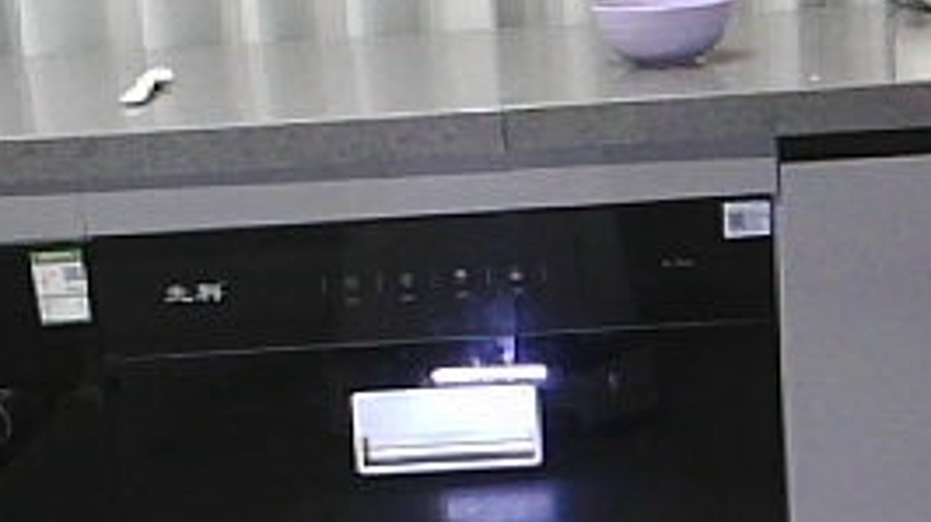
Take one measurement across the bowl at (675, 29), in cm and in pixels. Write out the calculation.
True span: about 11.1 cm
Edges: (600, 29), (722, 29)
Span in the image = 722 - 600 = 122 px
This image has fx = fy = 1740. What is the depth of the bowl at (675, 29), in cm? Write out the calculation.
Depth = focal length * true span / span in the image = 1740 * 11.1 / 122 = 158.3 cm
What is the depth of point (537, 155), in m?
1.432
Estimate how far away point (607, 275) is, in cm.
145.9
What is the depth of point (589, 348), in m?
1.477
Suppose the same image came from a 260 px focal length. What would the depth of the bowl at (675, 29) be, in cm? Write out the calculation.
Depth = focal length * true span / span in the image = 260 * 11.1 / 122 = 23.7 cm
